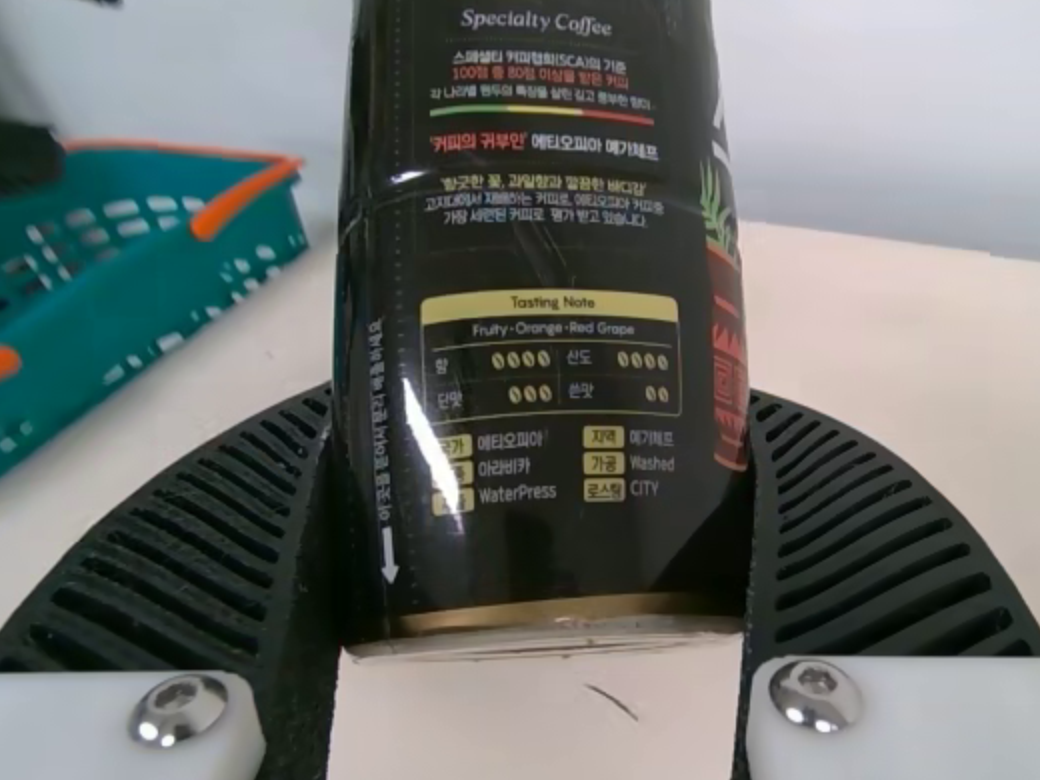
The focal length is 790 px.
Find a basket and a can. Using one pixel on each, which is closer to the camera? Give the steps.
Basket: at (97, 273), depth: about 44.4 cm
Can: at (541, 355), depth: about 9.4 cm
Depths: 9.4 < 44.4
Closer: can
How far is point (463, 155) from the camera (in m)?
0.098
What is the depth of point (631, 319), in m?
0.097
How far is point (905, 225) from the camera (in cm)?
49.7
